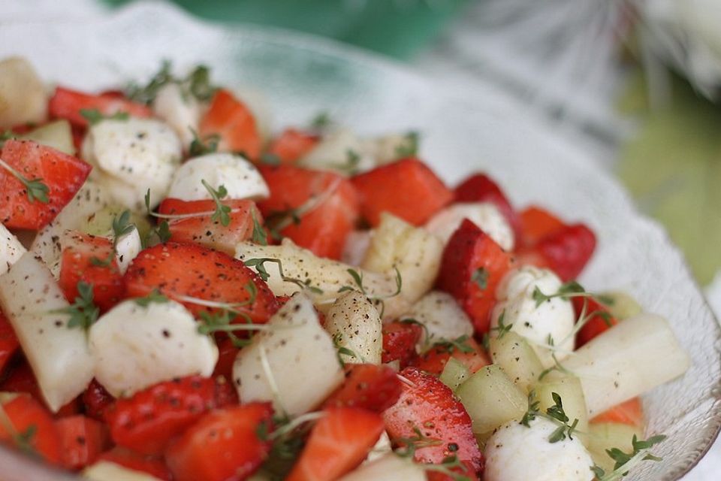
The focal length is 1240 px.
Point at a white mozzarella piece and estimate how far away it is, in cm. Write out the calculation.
Location: (148, 346)
Endpoints: (91, 349), (214, 343)
Size in pixels = √((214 - 91)² + (349 - 343)²) = 123 px
Actual size ≈ 2.3 cm
Depth = focal length × actual size / size in pixels = 1240 × 2.3 / 123 = 23.2 cm
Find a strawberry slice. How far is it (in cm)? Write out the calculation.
Location: (197, 278)
Endpoints: (131, 263), (274, 296)
Size in pixels = √((274 - 131)² + (296 - 263)²) = 147 px
Actual size ≈ 2.9 cm
Depth = focal length × actual size / size in pixels = 1240 × 2.9 / 147 = 24.5 cm
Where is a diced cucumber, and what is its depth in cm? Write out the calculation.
Location: (492, 398)
Endpoints: (461, 384), (523, 415)
Size in pixels = √((523 - 461)² + (415 - 384)²) = 69 px
Actual size ≈ 1.5 cm
Depth = focal length × actual size / size in pixels = 1240 × 1.5 / 69 = 27.0 cm
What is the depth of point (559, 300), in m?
0.296
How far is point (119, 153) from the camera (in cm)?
29.8
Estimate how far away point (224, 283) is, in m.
0.247
